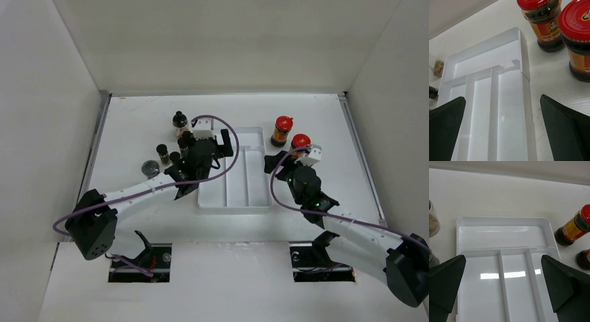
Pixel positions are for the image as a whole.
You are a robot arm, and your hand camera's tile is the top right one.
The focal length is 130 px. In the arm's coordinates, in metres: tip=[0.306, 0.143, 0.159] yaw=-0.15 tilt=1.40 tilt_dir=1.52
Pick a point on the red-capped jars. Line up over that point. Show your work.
Red-capped jars: pixel (543, 20)
Spot straight below the gripper: (540, 120)
Offset right in the picture: about 0.056 m
Offset up in the picture: about 0.137 m
Picture right, in the arm's axes = (cos(yaw), sin(yaw)) = (cos(-0.15), sin(-0.15)) = (0.989, -0.149)
Picture up, in the arm's axes = (-sin(yaw), cos(yaw)) = (0.149, 0.989)
Move = offset right * picture right + offset up * picture up = 0.056 * (0.989, -0.149) + 0.137 * (0.149, 0.989) = (0.076, 0.127) m
Goal = tip + move = (0.306, 0.143) + (0.076, 0.127) = (0.382, 0.270) m
Distance to move = sqrt(0.076^2 + 0.127^2) = 0.148 m
Lined up to begin with (within 0.02 m)? 0.148 >= 0.02, so no
